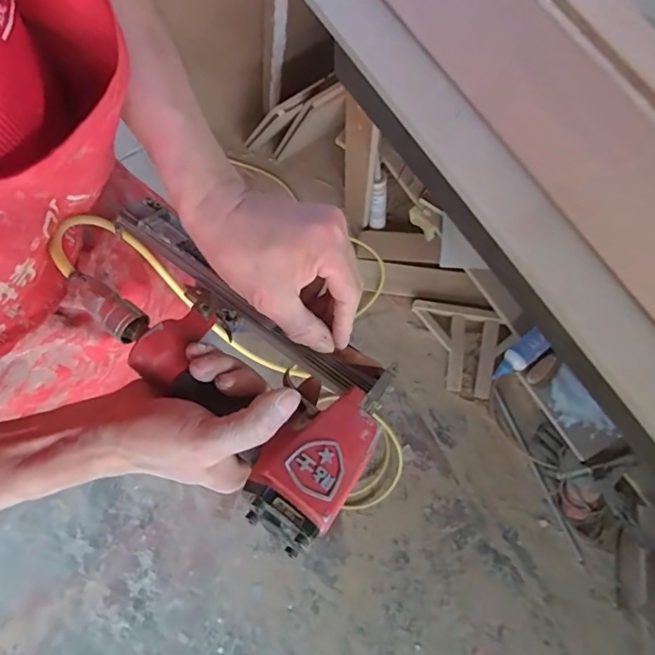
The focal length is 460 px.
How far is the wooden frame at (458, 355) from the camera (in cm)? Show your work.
Edges: (458, 305), (458, 393)
Actual size ≈ 23.6 cm
Apparent size = 393 - 305 = 88 px
Depth = focal length * actual size / apparent size = 460 * 23.6 / 88 = 123.4 cm
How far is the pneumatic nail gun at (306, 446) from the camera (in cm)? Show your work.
Edges: (73, 271), (342, 507)
Actual size ≈ 25.7 cm
Apparent size = sqrt((342 - 73)^2 + (507 - 271)^2) = 358 px
Depth = focal length * actual size / apparent size = 460 * 25.7 / 358 = 33.0 cm
